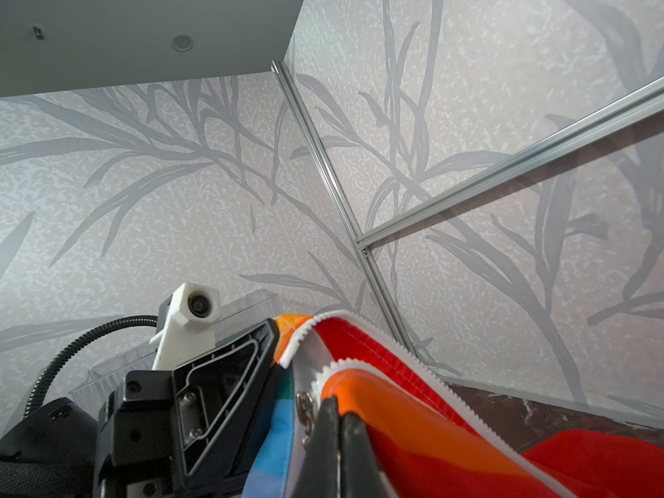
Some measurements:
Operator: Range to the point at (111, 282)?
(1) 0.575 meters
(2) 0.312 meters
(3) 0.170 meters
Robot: 1
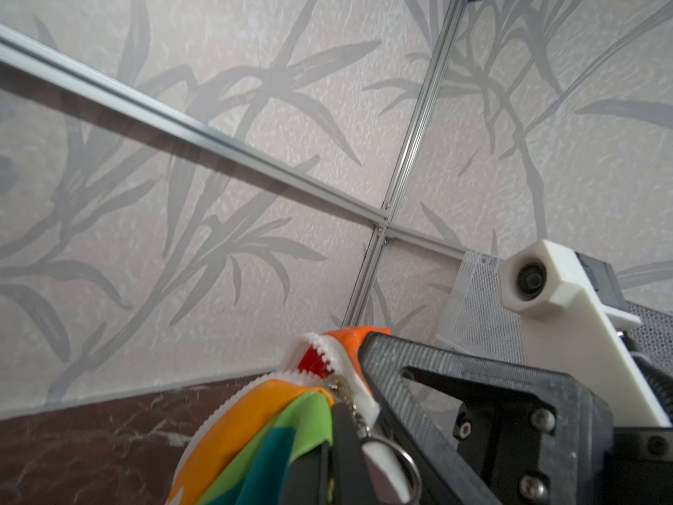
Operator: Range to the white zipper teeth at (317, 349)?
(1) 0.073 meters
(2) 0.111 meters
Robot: 2
